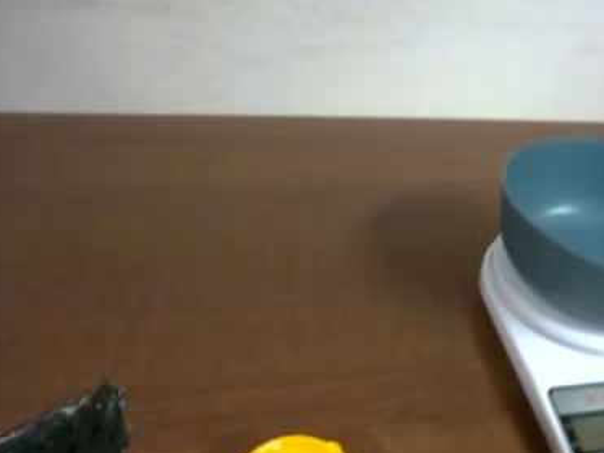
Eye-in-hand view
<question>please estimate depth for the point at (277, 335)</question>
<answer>About 0.359 m.</answer>
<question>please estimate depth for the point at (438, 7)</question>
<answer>About 0.571 m.</answer>
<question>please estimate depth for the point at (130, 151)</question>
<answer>About 0.557 m.</answer>
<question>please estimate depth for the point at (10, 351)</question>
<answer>About 0.351 m.</answer>
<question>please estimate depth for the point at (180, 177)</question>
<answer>About 0.519 m.</answer>
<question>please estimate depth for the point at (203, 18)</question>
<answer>About 0.575 m.</answer>
